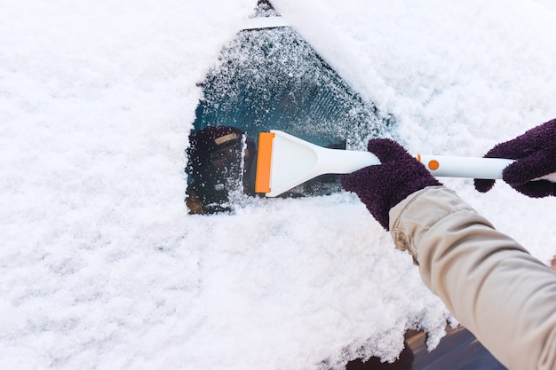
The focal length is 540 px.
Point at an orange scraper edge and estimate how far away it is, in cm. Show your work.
Location: (264, 162)
Edges: (261, 192), (266, 132)
Apparent size = sqrt((266 - 261)^2 + (192 - 132)^2) = 60 px
Real size ≈ 9.7 cm
Depth = focal length * real size / apparent size = 540 * 9.7 / 60 = 87.3 cm
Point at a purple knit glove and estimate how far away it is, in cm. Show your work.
Location: (387, 178)
Edges: (359, 197), (417, 160)
Apparent size = sqrt((417 - 359)^2 + (197 - 160)^2) = 69 px
Real size ≈ 10.3 cm
Depth = focal length * real size / apparent size = 540 * 10.3 / 69 = 80.6 cm
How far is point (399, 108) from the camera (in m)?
0.99
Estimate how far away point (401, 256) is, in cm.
95.8
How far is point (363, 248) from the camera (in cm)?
94.0
